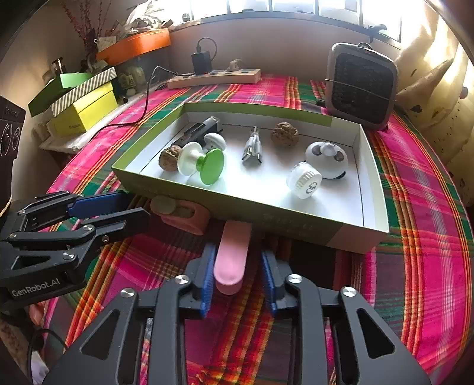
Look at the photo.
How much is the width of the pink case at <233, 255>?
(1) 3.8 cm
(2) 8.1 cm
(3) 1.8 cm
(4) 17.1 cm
3
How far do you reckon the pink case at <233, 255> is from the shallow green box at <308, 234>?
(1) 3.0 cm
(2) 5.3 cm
2
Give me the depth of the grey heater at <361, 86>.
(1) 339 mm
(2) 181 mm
2
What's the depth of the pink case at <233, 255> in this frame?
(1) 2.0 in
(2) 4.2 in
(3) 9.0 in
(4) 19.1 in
2
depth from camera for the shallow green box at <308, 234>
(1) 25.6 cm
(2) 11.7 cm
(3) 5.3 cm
2
